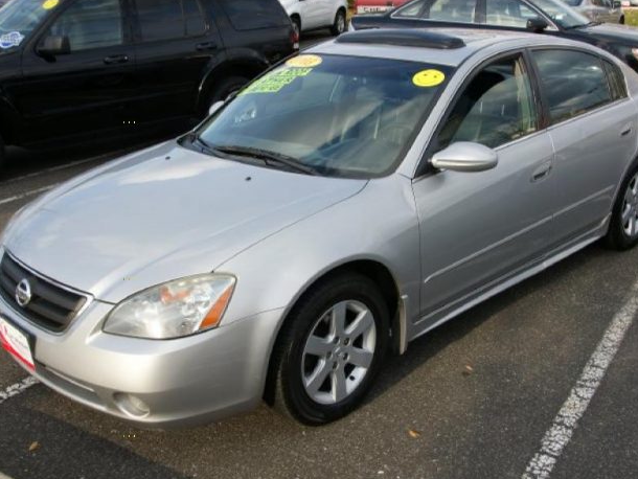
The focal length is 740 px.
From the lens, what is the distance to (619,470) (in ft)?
9.62

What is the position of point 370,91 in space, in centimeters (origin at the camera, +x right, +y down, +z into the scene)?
(27, -78, 385)

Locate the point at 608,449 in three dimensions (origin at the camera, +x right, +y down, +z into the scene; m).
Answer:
(1.21, 0.87, 3.07)

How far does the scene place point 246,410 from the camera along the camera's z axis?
9.58 ft

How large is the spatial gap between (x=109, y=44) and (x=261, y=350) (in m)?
5.50

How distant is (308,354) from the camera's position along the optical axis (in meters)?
3.07

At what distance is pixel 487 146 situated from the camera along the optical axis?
3.75 metres

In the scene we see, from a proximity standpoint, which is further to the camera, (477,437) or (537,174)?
(537,174)

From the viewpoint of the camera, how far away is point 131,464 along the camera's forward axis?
3.02 metres

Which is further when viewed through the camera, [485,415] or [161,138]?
[161,138]

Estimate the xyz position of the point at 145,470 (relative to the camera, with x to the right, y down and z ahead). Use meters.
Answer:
(-0.69, 0.93, 2.99)

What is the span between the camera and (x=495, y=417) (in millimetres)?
3284

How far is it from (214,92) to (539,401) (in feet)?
19.0

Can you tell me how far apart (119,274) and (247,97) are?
1818mm

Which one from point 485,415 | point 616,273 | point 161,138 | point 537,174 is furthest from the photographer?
point 161,138

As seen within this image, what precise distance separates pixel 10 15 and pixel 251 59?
2.52 m

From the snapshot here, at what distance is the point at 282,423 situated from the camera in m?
3.27

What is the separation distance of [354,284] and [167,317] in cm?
81

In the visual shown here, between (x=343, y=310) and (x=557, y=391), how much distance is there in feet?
3.86

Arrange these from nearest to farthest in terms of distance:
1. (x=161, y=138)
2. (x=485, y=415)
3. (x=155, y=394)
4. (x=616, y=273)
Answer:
(x=155, y=394), (x=485, y=415), (x=616, y=273), (x=161, y=138)

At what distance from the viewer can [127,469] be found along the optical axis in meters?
2.99

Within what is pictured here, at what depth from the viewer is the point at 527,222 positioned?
13.1 ft

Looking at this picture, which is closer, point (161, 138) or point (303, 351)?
point (303, 351)
